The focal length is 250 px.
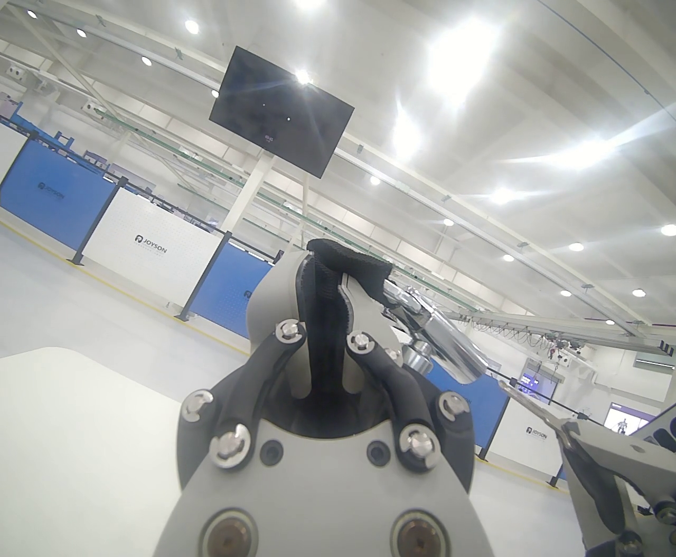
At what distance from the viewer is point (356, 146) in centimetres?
444.1

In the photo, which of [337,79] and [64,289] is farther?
[337,79]

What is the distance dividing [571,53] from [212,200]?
21.073 feet

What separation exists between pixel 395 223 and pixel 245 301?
3.971 m

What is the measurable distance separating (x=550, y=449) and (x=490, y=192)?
416.8cm

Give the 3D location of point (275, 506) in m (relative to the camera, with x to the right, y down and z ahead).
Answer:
(-0.011, 0.047, 0.049)

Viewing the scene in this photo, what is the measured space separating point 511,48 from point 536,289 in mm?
5122

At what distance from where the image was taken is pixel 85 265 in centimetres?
292.4

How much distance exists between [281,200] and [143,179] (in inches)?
120.43

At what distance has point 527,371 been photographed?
19.712 feet

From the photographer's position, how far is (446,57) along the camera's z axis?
124.99 inches

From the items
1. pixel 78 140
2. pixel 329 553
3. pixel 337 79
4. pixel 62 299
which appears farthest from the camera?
pixel 78 140

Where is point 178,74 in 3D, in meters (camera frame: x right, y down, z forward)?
(-2.849, -3.918, 4.558)

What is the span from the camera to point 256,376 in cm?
7.5

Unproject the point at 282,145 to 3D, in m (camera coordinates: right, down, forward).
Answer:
(-0.612, -1.824, 3.414)

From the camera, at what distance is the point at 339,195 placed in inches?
223.62

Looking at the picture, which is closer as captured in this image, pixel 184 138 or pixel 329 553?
pixel 329 553

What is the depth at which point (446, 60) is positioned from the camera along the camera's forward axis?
3201 millimetres

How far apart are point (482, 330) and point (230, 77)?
7226 mm

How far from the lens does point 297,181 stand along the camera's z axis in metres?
5.754

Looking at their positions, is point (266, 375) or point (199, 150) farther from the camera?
point (199, 150)

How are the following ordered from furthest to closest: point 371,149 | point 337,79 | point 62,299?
1. point 371,149
2. point 337,79
3. point 62,299

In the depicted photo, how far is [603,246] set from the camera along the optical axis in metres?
4.312
